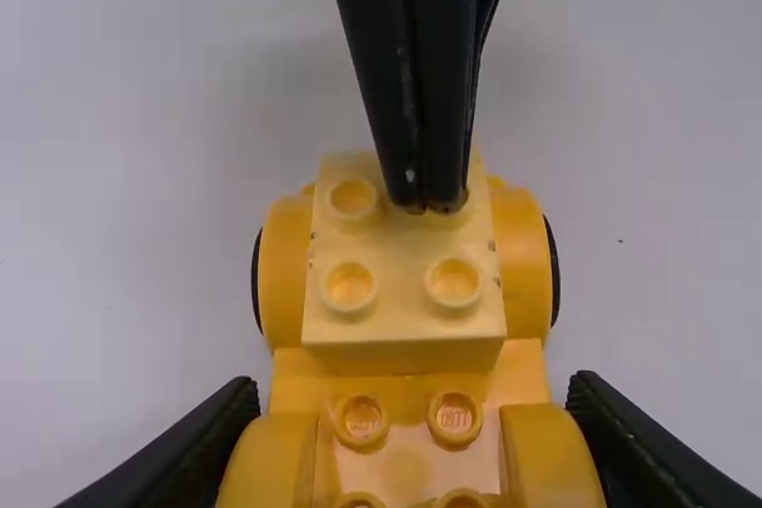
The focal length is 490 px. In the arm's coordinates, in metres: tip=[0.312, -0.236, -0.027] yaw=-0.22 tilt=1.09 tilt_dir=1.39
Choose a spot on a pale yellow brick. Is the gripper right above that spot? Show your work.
Pale yellow brick: pixel (408, 305)
Spot straight below the gripper: (413, 402)
Offset right in the picture ≈ 0.001 m
Offset up in the picture ≈ 0.007 m
Picture right, in the arm's axes = (cos(yaw), sin(yaw)) = (cos(-0.22), sin(-0.22)) = (0.976, -0.218)
Picture up, in the arm's axes = (-sin(yaw), cos(yaw)) = (0.218, 0.976)
Move = offset right × picture right + offset up × picture up = 0.001 × (0.976, -0.218) + 0.007 × (0.218, 0.976) = (0.003, 0.007) m
New position = tip + move = (0.312, -0.236) + (0.003, 0.007) = (0.315, -0.229) m
Length of the move = √(0.003² + 0.007²) = 0.008 m
Lined up (within 0.02 m)? 0.008 < 0.02, so yes
